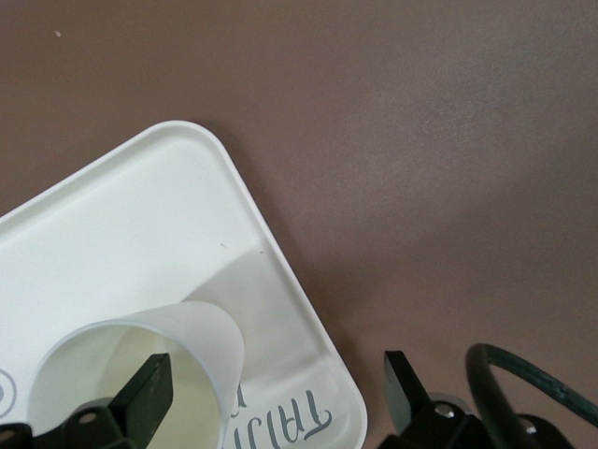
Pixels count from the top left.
distance camera the surface at 143,114
Roughly is fine.
=> 220 millimeters
Could you estimate how far the surface at 502,129 is from the camera? Roughly is fine.
=> 207 millimeters
What distance separates the surface at 362,14 from the camera? Roughly is fine.
=> 212 millimeters
Is the surface at 109,131 less than 400 millimeters from the camera? Yes or no?
=> yes
